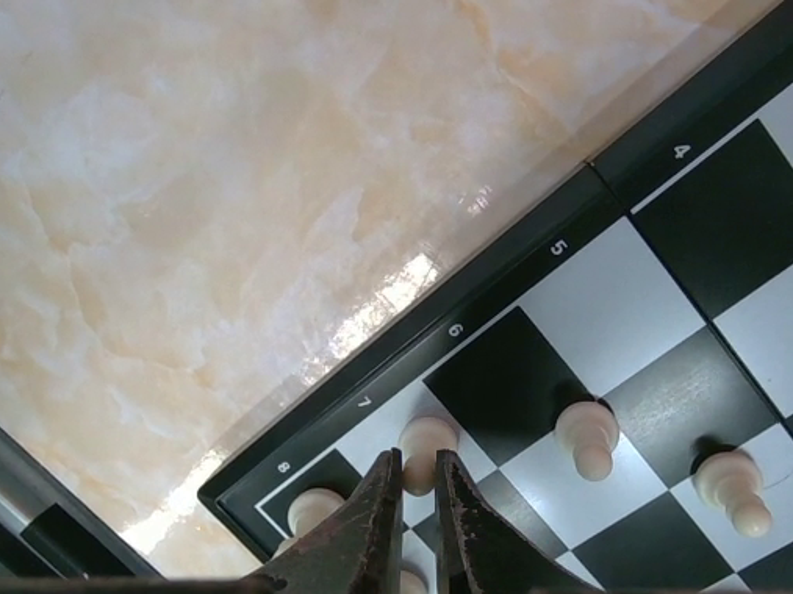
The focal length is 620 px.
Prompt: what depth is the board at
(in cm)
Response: 14.1 centimetres.

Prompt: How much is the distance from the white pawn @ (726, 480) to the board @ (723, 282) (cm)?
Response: 4.8 centimetres.

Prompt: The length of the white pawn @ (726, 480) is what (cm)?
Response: 2.2 centimetres.

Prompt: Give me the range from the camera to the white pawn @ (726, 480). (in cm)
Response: 14.8 centimetres.

